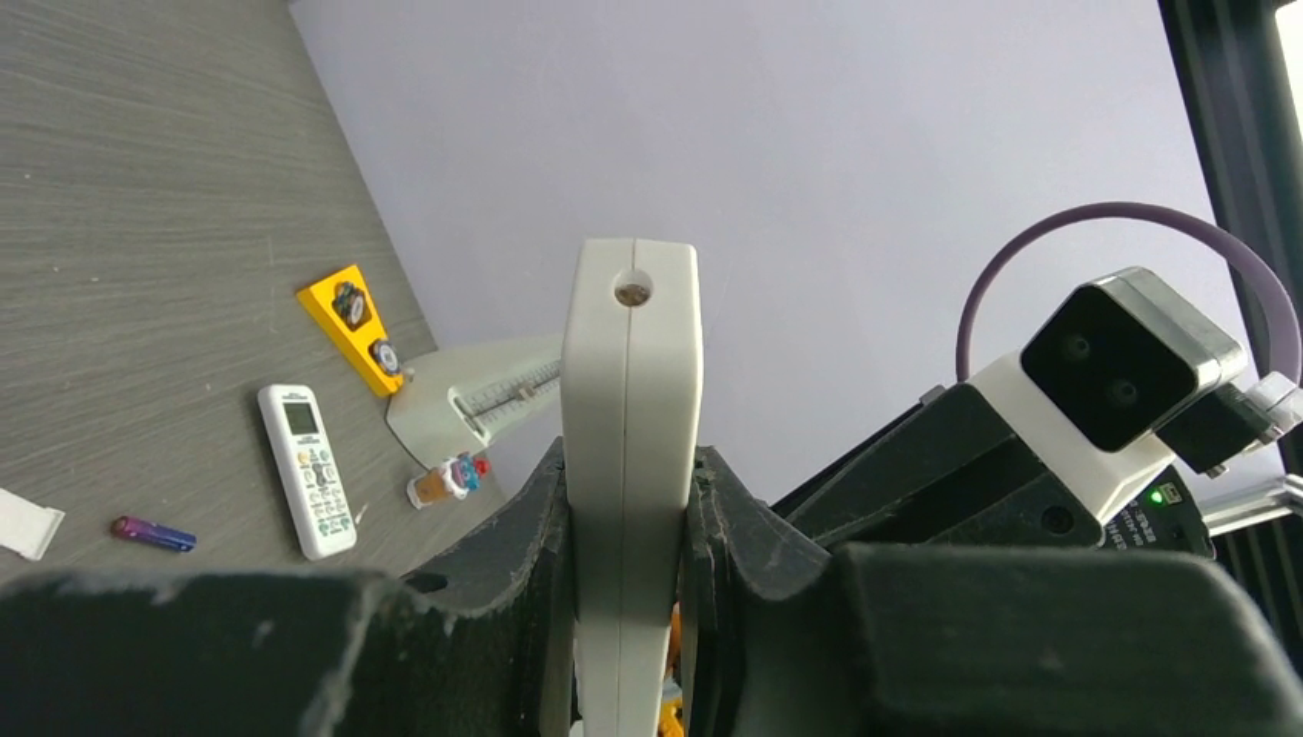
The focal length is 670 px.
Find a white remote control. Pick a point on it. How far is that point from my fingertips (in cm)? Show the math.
Where the fingertips would meet: pixel (637, 452), depth ≈ 14.9 cm
White remote control: pixel (291, 415), depth ≈ 48.9 cm
Ahead = object depth − fingertip depth = 48.9 − 14.9 = 34.0 cm
Right of the fingertips ≈ -26.4 cm
Down from the fingertips ≈ 1.5 cm
Straight-line distance = √(ahead² + right² + down²) = √(34.0² + (-26.4)² + 1.5²) = 43.1 cm
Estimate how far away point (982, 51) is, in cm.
75.7
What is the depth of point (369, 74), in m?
0.81
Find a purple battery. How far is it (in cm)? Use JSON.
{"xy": [137, 530], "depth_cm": 35.9}
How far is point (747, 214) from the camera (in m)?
0.81
